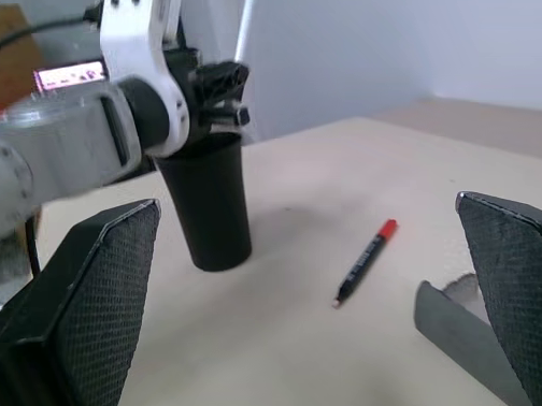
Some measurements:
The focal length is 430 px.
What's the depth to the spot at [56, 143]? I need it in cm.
20.2 centimeters
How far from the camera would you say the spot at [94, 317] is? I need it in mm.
66 millimeters
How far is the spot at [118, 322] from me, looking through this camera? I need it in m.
0.075 meters
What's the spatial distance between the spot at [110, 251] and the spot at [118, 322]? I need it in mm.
13 millimeters
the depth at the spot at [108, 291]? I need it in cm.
7.1 centimeters
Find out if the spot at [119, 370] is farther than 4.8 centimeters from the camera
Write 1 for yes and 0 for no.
1
